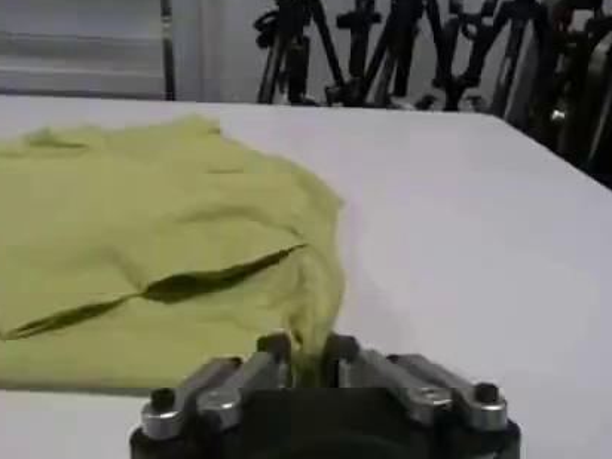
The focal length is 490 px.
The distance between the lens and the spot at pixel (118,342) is 224 millimeters.
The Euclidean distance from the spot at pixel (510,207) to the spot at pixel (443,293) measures 151 millimeters.
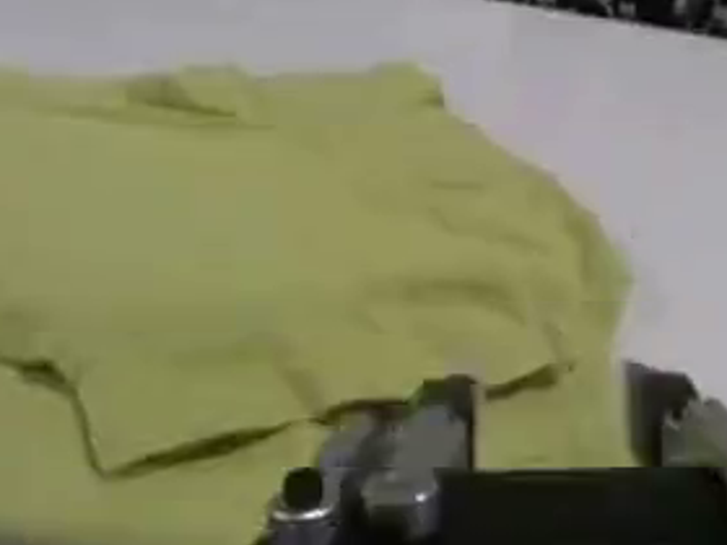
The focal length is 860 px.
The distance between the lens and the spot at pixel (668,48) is 670 millimeters.
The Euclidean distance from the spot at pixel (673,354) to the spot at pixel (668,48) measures 413 millimeters.
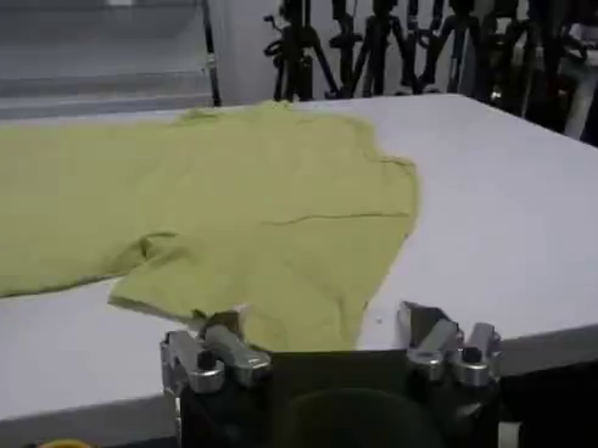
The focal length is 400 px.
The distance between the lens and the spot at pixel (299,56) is 1110 millimeters.
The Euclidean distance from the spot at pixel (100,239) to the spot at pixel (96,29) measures 1299 millimeters.
